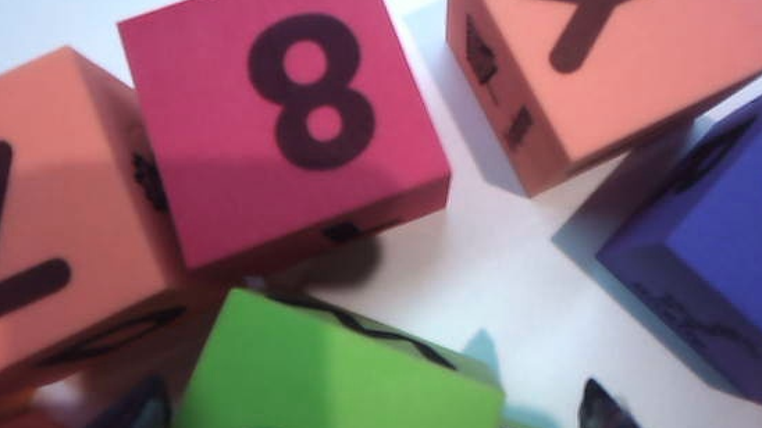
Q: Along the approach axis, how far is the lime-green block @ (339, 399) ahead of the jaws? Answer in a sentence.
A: Moving straight along its axis, the tool tip reaches the level of the lime-green block @ (339, 399) after 0.8 centimetres.
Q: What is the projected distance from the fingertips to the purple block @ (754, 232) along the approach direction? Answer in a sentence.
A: Projected onto the approach axis, the distance from the fingertips to the purple block @ (754, 232) comes to 2.6 centimetres.
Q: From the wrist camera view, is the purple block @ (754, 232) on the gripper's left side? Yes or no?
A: No.
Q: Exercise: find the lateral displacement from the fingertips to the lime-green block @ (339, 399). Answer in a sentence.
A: Taken left-right from the claw, the lime-green block @ (339, 399) is located 0.6 centimetres left.
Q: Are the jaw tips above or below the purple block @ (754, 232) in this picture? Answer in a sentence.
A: The jaw tips appear below the purple block @ (754, 232) in the picture.
